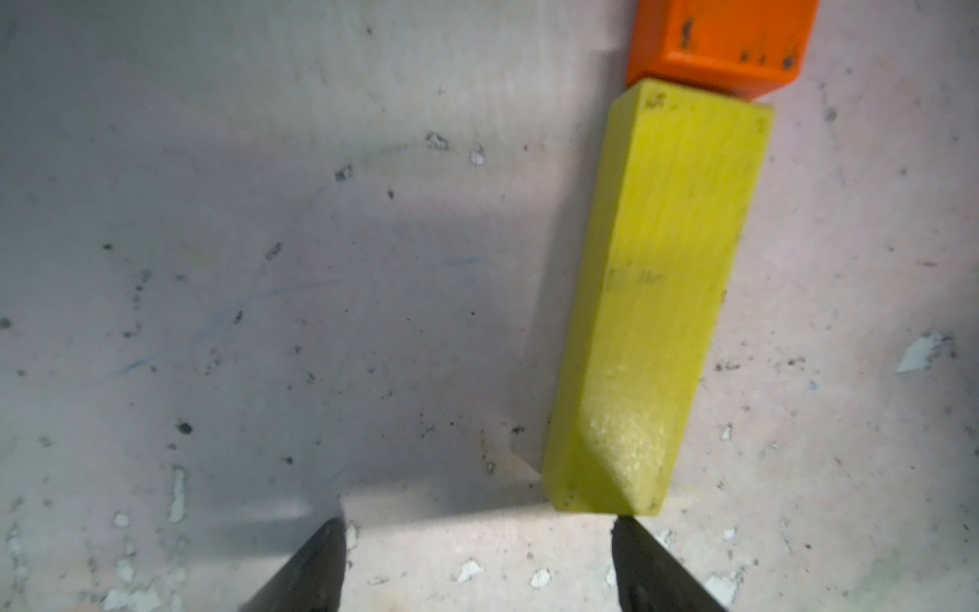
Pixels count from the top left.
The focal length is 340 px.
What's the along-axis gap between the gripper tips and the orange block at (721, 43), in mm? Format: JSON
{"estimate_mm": 15}
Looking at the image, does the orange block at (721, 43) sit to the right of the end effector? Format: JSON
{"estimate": true}
